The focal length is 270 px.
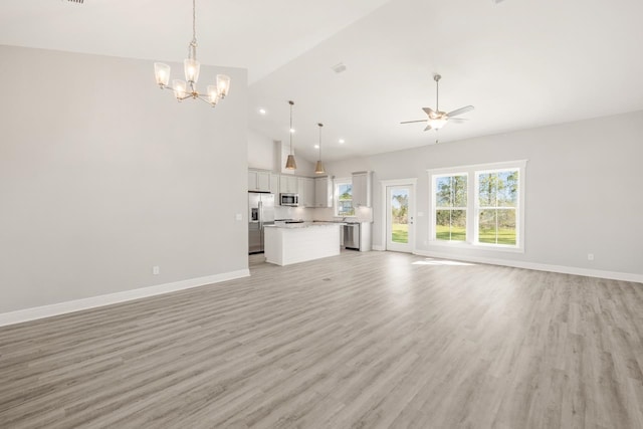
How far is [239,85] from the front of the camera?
495 centimetres

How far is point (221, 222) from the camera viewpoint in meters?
4.86

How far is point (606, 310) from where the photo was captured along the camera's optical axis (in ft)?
11.3

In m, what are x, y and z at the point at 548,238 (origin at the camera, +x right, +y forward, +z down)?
(4.62, 5.57, 0.49)

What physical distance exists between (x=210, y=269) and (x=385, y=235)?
5.39 meters

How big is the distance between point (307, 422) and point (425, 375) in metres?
1.01

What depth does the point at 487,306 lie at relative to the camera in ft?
11.8

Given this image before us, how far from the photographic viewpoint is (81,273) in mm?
3562

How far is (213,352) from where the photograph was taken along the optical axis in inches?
97.9

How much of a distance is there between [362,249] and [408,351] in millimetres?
5848

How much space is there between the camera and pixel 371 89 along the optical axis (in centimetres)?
534

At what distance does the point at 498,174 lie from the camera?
20.9ft

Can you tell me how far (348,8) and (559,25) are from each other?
2605mm

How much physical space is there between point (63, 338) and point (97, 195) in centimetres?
179

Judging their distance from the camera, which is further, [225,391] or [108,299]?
[108,299]

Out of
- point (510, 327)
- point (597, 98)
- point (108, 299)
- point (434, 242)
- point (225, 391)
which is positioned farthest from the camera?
point (434, 242)

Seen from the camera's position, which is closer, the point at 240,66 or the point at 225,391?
the point at 225,391

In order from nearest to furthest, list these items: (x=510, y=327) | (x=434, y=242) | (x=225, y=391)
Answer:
(x=225, y=391) < (x=510, y=327) < (x=434, y=242)

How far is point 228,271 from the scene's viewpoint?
496 centimetres

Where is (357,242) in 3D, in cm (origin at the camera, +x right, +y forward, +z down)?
(110, 841, 87)

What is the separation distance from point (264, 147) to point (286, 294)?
19.3 ft

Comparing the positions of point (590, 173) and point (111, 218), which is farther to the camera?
point (590, 173)

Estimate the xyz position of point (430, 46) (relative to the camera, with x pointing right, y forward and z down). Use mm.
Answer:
(1602, 4016, -2466)
